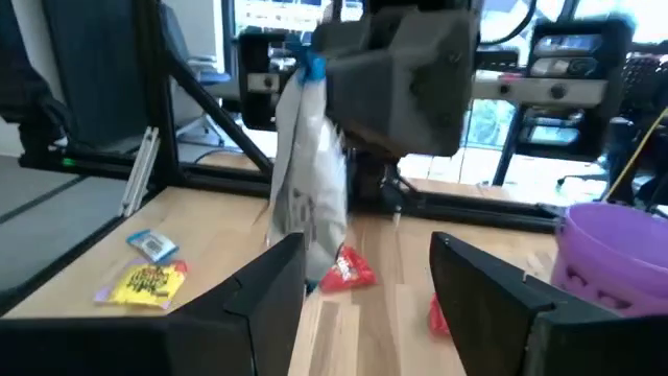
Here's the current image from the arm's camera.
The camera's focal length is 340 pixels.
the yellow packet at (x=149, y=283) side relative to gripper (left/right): left
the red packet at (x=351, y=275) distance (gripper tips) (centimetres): 34.0
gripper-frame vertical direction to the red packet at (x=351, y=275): down
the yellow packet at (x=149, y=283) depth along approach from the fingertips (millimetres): 228
